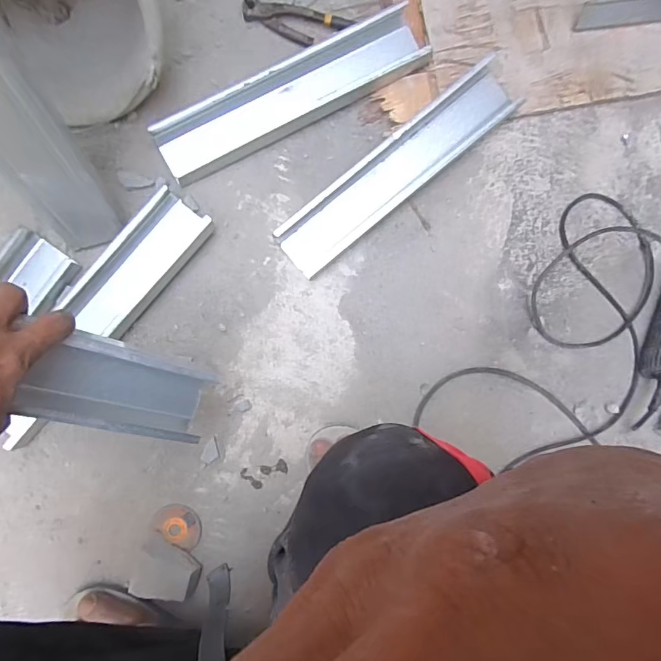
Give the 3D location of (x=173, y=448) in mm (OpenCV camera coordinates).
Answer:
(-207, 157, 584)

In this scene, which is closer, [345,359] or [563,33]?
[345,359]

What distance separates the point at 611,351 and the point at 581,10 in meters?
0.489

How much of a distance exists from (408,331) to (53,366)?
42.6 centimetres

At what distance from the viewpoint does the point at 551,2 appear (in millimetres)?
688

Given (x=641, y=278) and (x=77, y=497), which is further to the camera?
(x=641, y=278)

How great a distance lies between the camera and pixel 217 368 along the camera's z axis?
602mm

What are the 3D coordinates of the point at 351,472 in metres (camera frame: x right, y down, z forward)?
(0.010, 0.067, 0.208)

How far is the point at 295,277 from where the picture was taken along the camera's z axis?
624 mm

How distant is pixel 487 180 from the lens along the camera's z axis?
0.669 m

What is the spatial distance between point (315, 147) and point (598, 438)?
574mm

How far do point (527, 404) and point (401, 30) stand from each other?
0.542 metres

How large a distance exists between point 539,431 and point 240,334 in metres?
0.434

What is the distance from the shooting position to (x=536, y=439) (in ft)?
2.050

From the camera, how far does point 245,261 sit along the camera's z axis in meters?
0.620

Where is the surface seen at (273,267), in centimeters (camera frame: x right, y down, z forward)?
(-7.6, -8.3, 62.3)

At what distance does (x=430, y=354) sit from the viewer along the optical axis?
0.626 m

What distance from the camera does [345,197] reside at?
638mm

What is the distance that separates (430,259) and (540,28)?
0.369 m

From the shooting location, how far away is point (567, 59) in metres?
0.683
